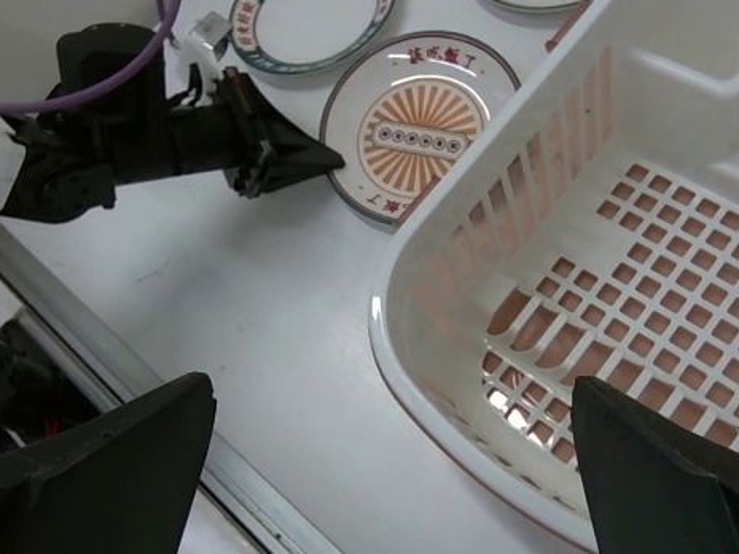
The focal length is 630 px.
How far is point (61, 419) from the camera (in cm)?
58.3
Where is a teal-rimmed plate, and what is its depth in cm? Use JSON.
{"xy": [312, 8], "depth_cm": 71.1}
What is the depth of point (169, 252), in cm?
63.7
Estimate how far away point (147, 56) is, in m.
0.449
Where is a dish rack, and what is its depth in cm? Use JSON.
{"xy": [674, 225], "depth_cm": 51.1}
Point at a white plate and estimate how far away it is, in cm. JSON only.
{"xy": [416, 104], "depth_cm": 63.2}
